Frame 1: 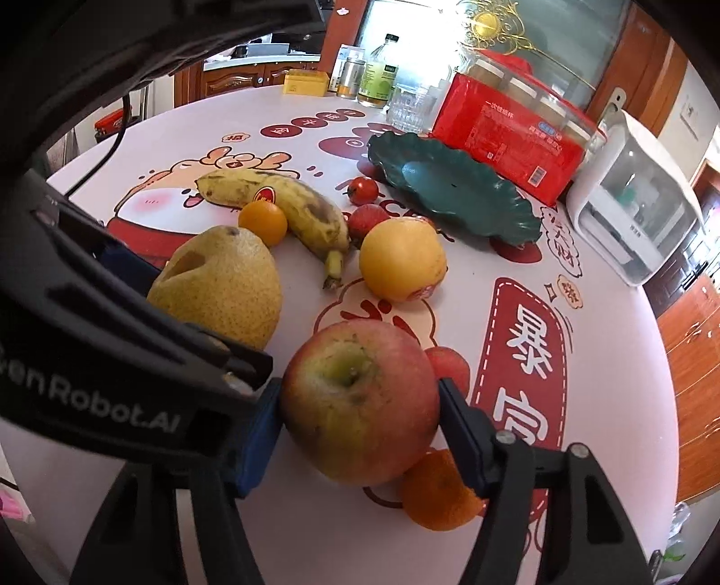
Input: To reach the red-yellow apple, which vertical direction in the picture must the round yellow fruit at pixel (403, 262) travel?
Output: Down.
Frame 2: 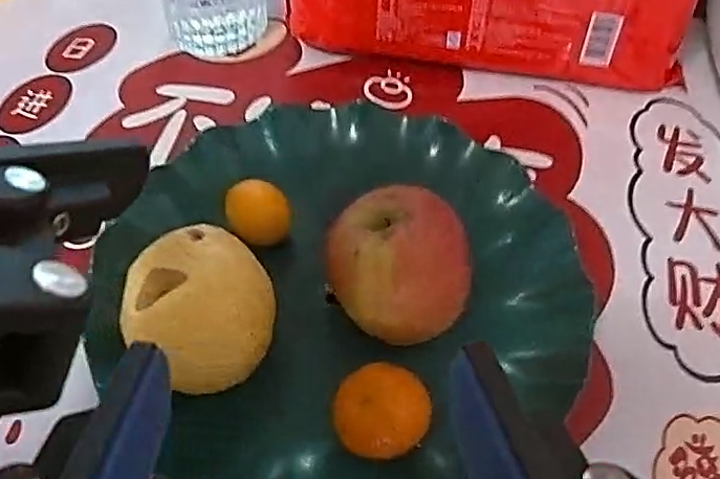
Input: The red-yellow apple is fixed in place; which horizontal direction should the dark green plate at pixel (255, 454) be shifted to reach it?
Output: Right.
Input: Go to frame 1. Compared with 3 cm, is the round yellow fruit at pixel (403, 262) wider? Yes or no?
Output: Yes.
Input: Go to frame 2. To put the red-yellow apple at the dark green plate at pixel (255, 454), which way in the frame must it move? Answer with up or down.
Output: Down.
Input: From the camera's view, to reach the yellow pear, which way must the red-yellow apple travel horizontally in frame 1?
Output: Left.
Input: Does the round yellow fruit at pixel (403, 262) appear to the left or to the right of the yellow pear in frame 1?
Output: Right.
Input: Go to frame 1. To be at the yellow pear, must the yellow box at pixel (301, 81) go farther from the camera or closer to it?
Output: Closer.
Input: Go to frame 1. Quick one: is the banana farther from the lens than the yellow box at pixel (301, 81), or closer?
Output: Closer.
